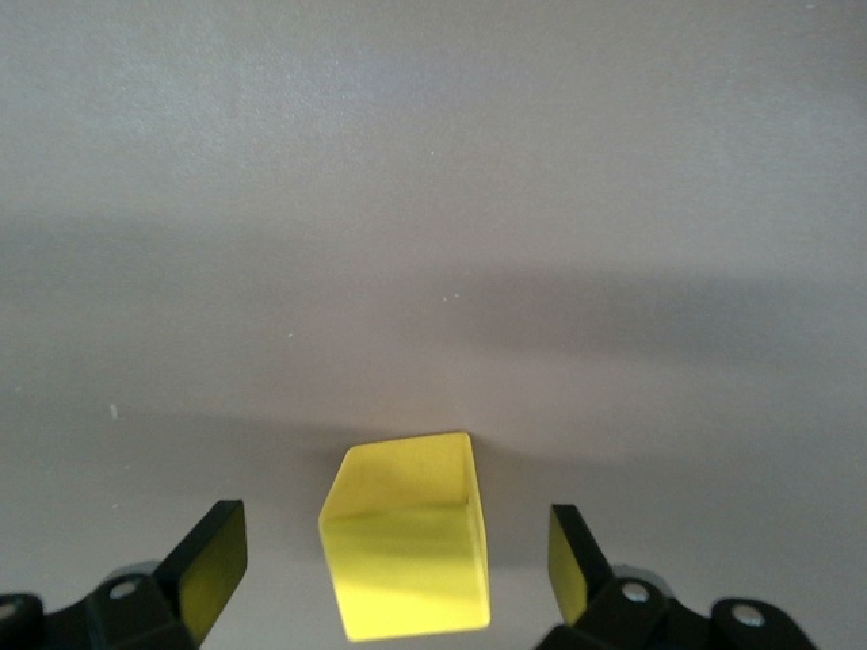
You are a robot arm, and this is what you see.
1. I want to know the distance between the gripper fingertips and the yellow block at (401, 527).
~0.3 cm.
